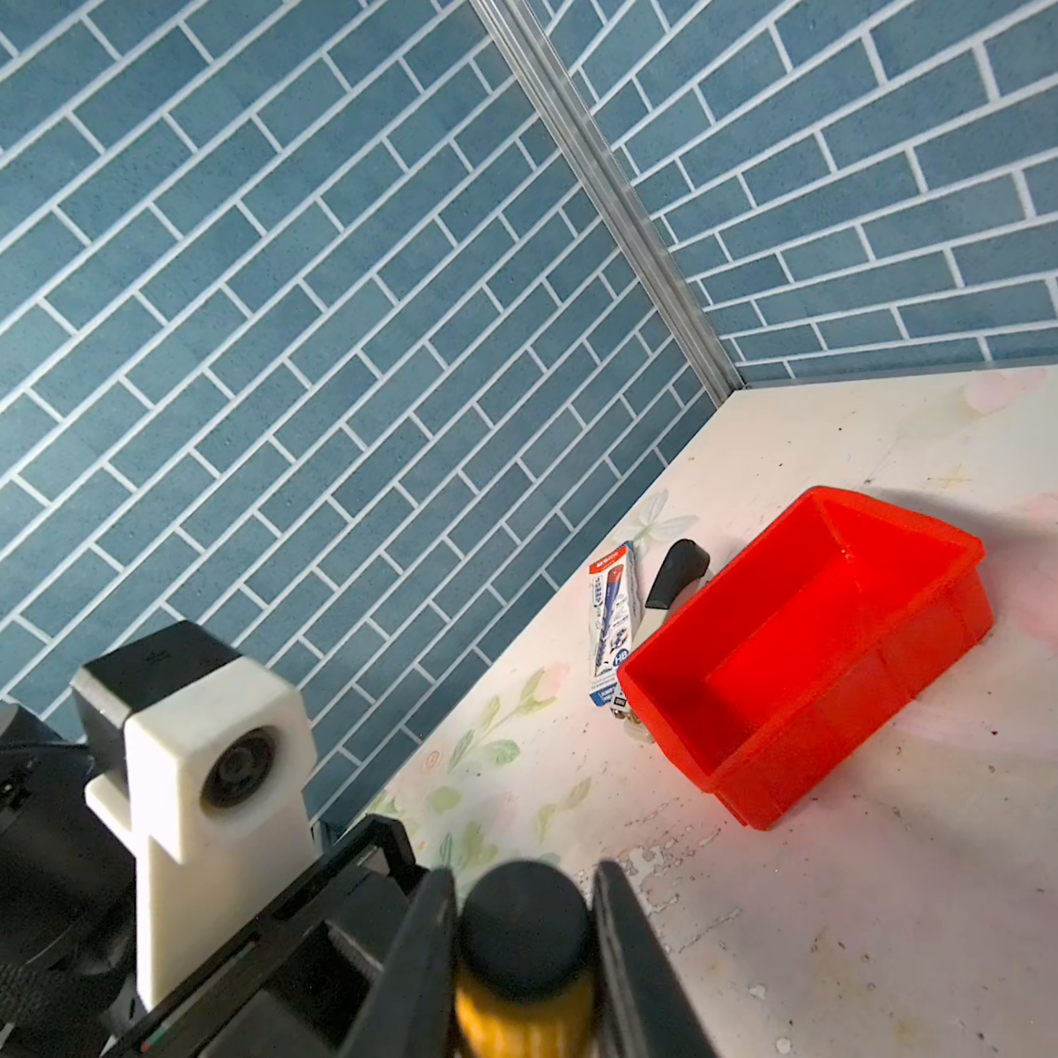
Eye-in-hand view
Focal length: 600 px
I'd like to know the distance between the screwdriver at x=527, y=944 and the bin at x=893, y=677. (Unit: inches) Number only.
12.9
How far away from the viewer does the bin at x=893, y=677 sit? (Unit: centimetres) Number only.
33.1
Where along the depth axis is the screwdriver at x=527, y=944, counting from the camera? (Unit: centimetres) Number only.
7.9
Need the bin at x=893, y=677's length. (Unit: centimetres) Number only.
19.9
